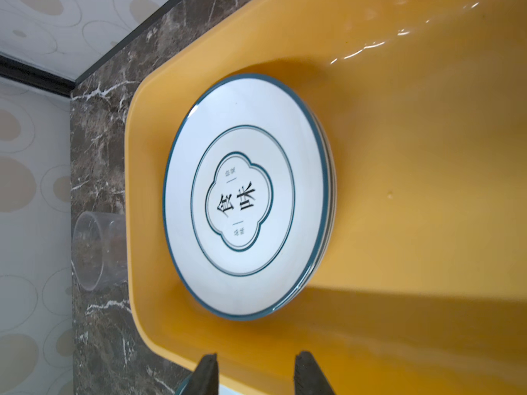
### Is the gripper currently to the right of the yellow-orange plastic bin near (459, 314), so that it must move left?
nope

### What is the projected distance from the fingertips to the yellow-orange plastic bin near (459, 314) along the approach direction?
The yellow-orange plastic bin near (459, 314): 58 mm.

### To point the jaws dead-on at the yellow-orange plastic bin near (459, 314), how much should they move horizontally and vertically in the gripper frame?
It's 129 mm right and 37 mm down.

